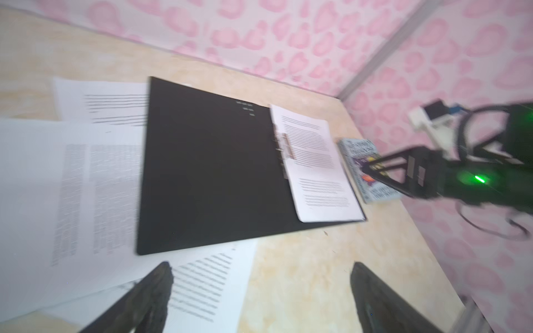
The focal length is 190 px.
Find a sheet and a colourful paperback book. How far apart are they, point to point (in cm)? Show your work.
Sheet: at (324, 198), depth ≈ 42.9 cm
Colourful paperback book: at (358, 150), depth ≈ 57.3 cm
Offset in the image plane ≈ 19.1 cm
Depth offset = 57.3 - 42.9 = 14.4 cm
Total distance = sqrt(offset in the image plane^2 + depth offset^2) = sqrt(19.1^2 + 14.4^2) = 23.9 cm
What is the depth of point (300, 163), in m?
0.447
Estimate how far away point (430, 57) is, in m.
0.579
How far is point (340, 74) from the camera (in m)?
0.709
